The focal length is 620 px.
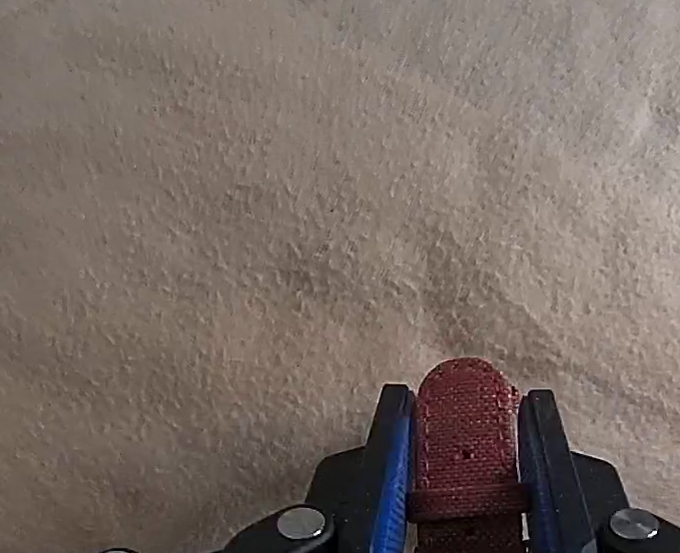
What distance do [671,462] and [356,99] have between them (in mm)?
146

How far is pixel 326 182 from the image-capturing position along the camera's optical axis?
17.3cm

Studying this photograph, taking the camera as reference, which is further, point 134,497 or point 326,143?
point 326,143

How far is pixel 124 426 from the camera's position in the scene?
158mm

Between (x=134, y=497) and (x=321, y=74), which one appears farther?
(x=321, y=74)

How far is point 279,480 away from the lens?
156 mm

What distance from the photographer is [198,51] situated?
0.181m

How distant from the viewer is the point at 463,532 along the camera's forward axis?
0.332 ft

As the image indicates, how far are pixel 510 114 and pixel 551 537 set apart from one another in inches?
5.48

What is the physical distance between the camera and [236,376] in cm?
16.1

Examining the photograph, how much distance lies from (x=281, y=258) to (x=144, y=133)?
57mm

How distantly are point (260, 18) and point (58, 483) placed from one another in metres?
0.152

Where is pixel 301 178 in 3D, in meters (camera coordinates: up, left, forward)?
(0.028, 0.011, 0.173)

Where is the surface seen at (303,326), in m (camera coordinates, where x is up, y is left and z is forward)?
(-0.013, 0.010, 0.165)

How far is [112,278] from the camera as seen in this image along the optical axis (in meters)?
0.165

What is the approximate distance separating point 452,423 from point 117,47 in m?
0.153

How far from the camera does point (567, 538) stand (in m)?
0.074

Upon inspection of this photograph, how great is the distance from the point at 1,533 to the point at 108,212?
100mm

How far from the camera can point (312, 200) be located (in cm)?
17.2

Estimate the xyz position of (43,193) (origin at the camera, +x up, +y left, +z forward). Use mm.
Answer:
(23, 90, 169)
